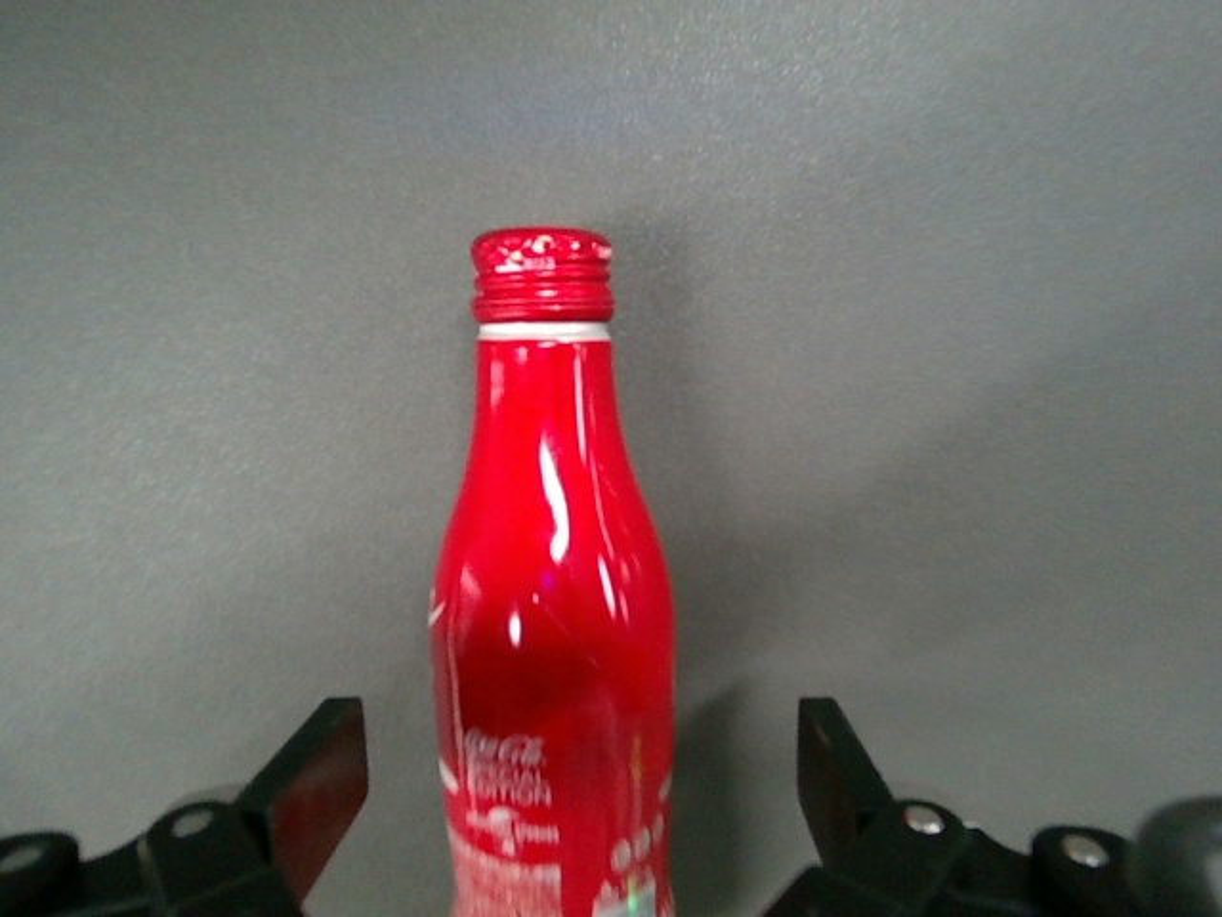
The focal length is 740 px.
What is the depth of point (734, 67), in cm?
16.4
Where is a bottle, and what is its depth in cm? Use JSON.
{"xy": [548, 616], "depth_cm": 13.3}
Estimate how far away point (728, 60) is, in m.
0.164
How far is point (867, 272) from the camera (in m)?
0.171
